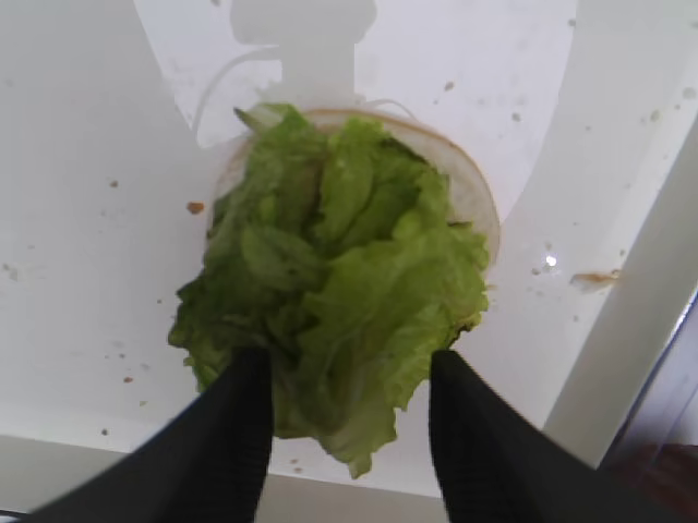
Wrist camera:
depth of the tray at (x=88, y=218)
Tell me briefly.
Depth: 16.4 cm.

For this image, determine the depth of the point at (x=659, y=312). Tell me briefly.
17.3 cm or so.

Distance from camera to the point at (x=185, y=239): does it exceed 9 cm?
Yep.

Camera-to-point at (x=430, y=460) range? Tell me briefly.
7.5 cm or so.

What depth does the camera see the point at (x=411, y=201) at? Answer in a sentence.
It's 13.0 cm away.

